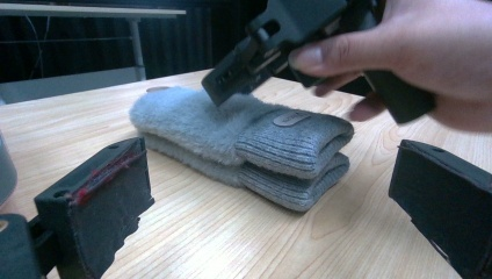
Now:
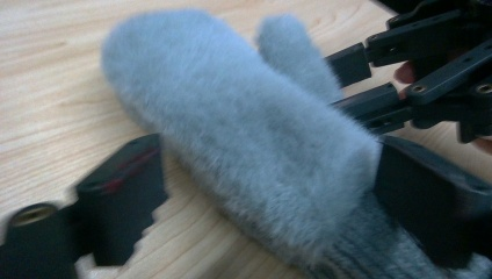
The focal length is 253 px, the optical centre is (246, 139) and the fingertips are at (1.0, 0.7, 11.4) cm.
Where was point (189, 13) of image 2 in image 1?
[171, 88]
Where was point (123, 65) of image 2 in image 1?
[139, 111]
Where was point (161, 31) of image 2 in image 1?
[156, 95]
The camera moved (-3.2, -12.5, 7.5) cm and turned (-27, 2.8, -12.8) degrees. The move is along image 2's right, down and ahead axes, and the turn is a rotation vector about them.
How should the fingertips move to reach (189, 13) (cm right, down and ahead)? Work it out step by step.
Same point in image 1: (171, 88)
Lens distortion: small
Without the rotation = (171, 88) rotated by (27, -2.8, 12.8) degrees = (168, -87)
Parallax in y = -87 - 13 = -100 px
Pixels from centre = -87 - 139 = -226 px
Depth = (focal length × move down - pixels from centre × move ahead) / parallax = (253 × (-12.5) - (-226) × 7.5) / (-100) = (-3162.5 - (-1695)) / (-100) = -1467.5 / (-100) = 14.7 cm
Right of the camera = (x - centre x) × depth / focal length = (189 - 246) × 14.7 / 253 = -3.3 cm
Down from the camera = (y - centre y) × depth / focal length = (13 - 139) × 14.7 / 253 = -7.3 cm
From the fingertips = (right, down, depth) - fingertips = (-3.3, -7.3, 14.7) - (1.0, 0.7, 11.4) = (-4.3, -8.0, 3.3) cm
Between the fingers? no
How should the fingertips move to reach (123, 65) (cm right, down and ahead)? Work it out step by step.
Same point in image 1: (139, 111)
Lens distortion: small
Without the rotation = (139, 111) rotated by (27, -2.8, 12.8) degrees = (125, -62)
Parallax in y = -62 - 65 = -127 px
Pixels from centre = -62 - 139 = -201 px
Depth = (focal length × move down - pixels from centre × move ahead) / parallax = (253 × (-12.5) - (-201) × 7.5) / (-127) = (-3162.5 - (-1507.5)) / (-127) = -1655 / (-127) = 13.0 cm
Right of the camera = (x - centre x) × depth / focal length = (123 - 246) × 13.0 / 253 = -6.3 cm
Down from the camera = (y - centre y) × depth / focal length = (65 - 139) × 13.0 / 253 = -3.8 cm
From the fingertips = (right, down, depth) - fingertips = (-6.3, -3.8, 13.0) - (1.0, 0.7, 11.4) = (-7.3, -4.5, 1.6) cm
Between the fingers? no
